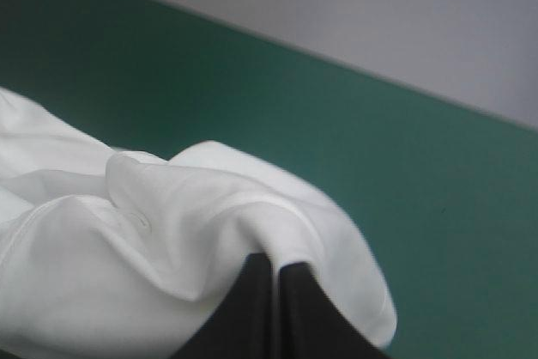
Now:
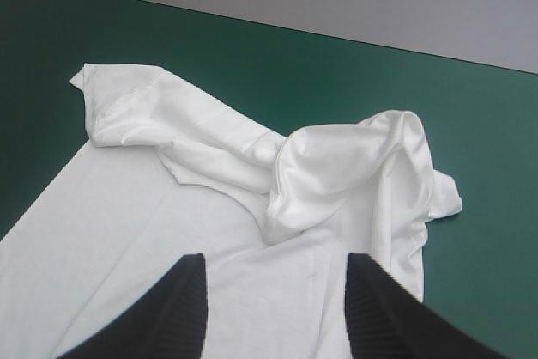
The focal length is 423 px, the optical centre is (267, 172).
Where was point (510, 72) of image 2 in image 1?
[407, 89]
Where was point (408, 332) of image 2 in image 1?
on the gripper
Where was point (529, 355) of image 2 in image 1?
out of view
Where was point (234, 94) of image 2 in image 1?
[88, 84]
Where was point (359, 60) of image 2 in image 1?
[248, 57]
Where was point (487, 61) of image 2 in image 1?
[384, 74]
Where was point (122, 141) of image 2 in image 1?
out of view
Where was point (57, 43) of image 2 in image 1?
out of view
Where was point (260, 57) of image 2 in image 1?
[127, 40]
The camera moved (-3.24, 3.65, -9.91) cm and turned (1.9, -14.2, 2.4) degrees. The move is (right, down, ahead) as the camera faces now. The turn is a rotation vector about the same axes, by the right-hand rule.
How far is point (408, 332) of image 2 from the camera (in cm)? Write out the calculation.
Match in image 1: it moves with the camera, so can't triangulate
Depth by eye ≈ 7.8 cm
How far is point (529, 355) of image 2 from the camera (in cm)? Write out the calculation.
Match in image 1: out of view, so can't triangulate
Depth by eye ≈ 37.8 cm
